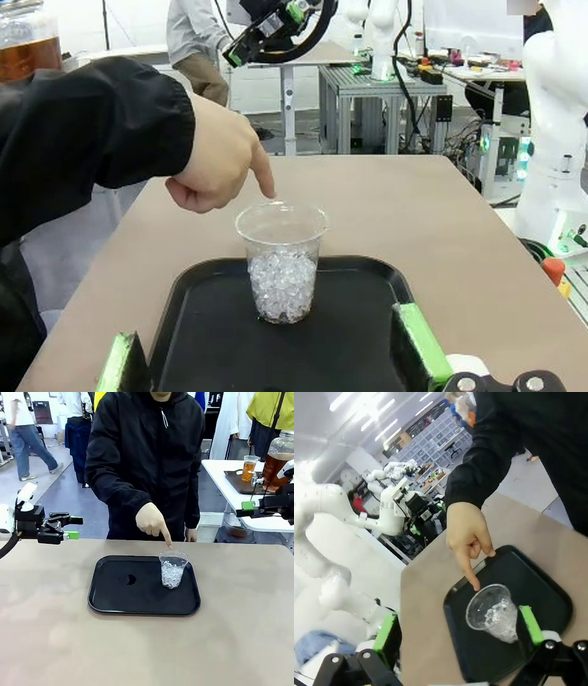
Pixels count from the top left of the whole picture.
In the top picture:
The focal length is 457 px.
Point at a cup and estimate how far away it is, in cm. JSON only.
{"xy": [282, 262], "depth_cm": 42.0}
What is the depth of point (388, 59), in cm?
231.3
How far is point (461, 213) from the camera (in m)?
0.68
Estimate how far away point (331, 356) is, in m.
0.42
